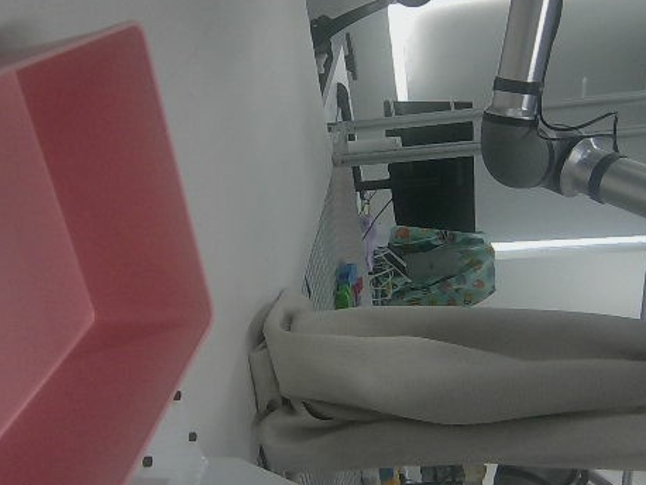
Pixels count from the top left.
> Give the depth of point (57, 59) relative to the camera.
44.2 cm
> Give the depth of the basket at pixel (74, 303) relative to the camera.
50.8 cm
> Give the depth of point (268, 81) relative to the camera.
113.0 cm
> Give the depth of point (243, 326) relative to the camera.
90.8 cm
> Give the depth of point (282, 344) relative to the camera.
90.0 cm
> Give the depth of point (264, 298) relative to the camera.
101.6 cm
